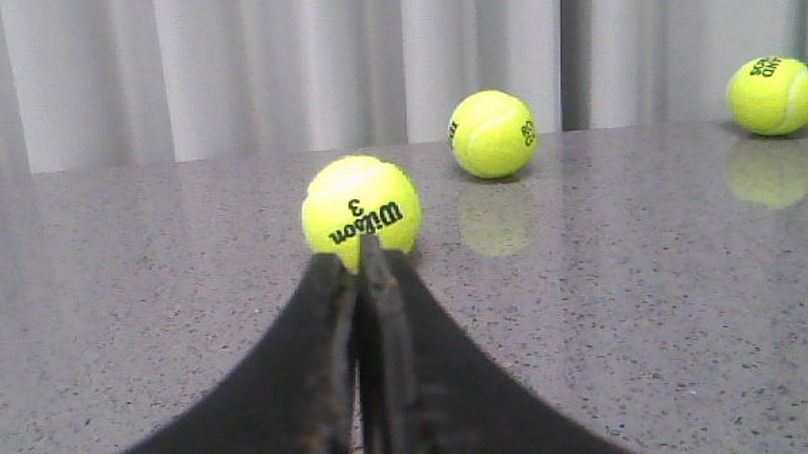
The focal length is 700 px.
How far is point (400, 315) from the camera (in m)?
0.095
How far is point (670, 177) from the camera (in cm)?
50.7
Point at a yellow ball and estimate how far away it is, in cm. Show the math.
Pixel: (490, 130)
Edge pixels: (448, 133), (535, 133)
Span in the image = 535 - 448 = 87 px
Real span ≈ 6.5 cm
Depth = focal length × real span / span in the image = 700 × 6.5 / 87 = 52.3 cm
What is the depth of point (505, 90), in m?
0.667
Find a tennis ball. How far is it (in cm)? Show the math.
Pixel: (768, 90)
Edge pixels: (766, 59), (766, 134)
Span in the image = 134 - 59 = 75 px
Real span ≈ 6.1 cm
Depth = focal length × real span / span in the image = 700 × 6.1 / 75 = 56.9 cm
